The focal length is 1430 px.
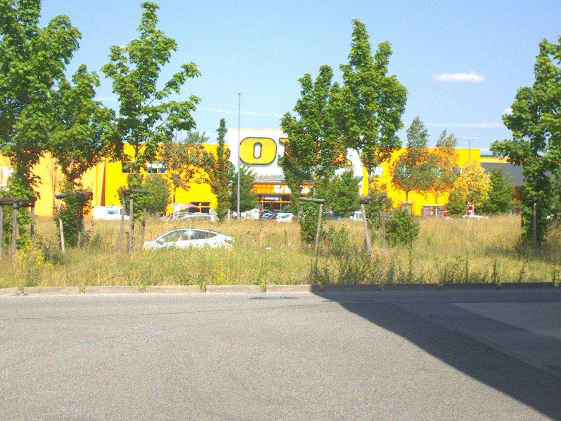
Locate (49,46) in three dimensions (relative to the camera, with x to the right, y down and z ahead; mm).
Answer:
(-4976, -3491, 30712)

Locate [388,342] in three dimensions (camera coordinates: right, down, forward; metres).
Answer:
(1.20, 1.47, 16.00)

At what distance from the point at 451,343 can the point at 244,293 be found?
1043cm

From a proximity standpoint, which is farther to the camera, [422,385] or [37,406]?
[422,385]

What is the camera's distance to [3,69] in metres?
31.0

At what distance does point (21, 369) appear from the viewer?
43.7 feet

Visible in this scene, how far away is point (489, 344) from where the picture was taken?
621 inches

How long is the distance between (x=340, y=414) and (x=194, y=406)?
1184 millimetres

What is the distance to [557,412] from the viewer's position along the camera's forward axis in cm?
1065

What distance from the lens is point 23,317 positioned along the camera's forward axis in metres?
20.7

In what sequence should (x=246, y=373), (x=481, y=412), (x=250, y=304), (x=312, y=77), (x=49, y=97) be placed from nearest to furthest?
(x=481, y=412), (x=246, y=373), (x=250, y=304), (x=49, y=97), (x=312, y=77)

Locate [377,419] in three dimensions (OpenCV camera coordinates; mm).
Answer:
(692, 1482, 10215)

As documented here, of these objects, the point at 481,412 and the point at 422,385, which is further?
the point at 422,385

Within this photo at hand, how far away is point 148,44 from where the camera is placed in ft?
113

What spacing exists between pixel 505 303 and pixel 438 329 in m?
5.16

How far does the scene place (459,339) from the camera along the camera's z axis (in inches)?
643

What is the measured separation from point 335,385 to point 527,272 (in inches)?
741

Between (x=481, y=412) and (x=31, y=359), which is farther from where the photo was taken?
(x=31, y=359)

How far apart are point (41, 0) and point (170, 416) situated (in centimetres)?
2159

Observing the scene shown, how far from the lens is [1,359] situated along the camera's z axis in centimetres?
1418

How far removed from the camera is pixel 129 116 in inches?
1360

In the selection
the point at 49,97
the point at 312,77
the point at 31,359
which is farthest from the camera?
the point at 312,77

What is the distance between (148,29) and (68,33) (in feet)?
11.3
